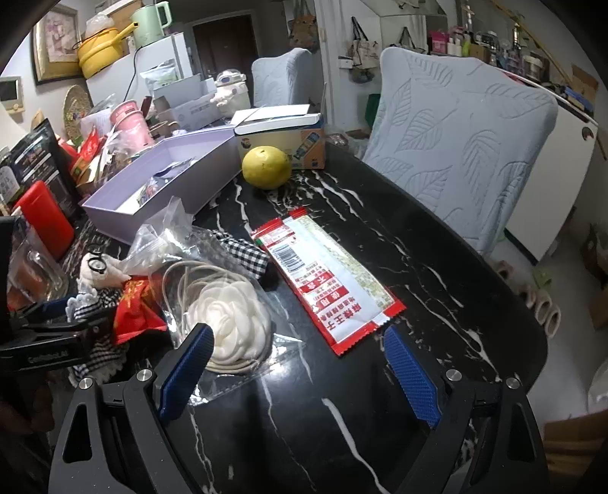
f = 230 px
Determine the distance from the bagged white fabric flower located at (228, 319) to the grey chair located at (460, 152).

~0.474 metres

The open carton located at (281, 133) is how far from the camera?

~0.263 metres

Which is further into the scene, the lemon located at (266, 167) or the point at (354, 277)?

the lemon located at (266, 167)

